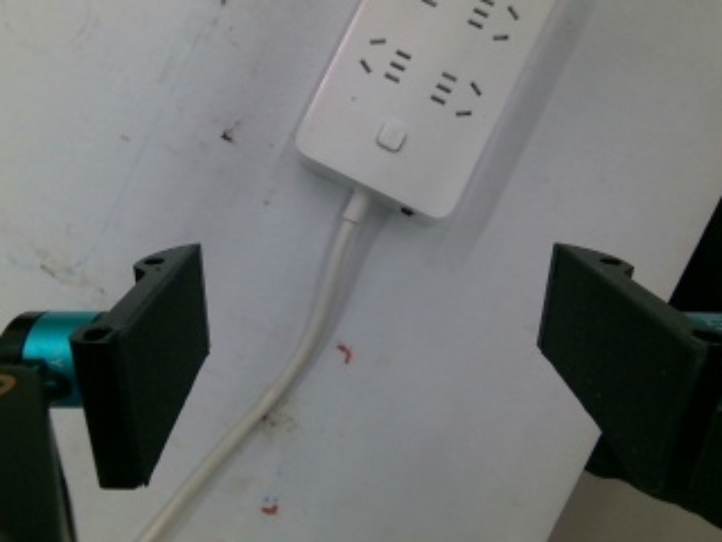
(1) The point at 118,436 and the point at 296,287: which one is nearer to the camera? Answer in a sentence.
Solution: That's the point at 118,436.
(2) Compared with the point at 109,272, is the point at 57,355 closer to the camera? (yes/no)
Solution: yes
(3) How far is it from the point at 549,91 over to the point at 468,509? Tell me briefly.
Solution: Approximately 0.235 meters.
(4) Looking at this photo, what's the depth of the point at 57,136? Answer in a sentence.
Solution: The depth is 0.265 meters.
(5) distance from camera to the point at 468,509? Answer in a sentence.
Solution: I'd estimate 0.273 meters.
(6) Give me the range from the camera to the point at 549,91. Tell me briefly.
Solution: About 0.275 meters.
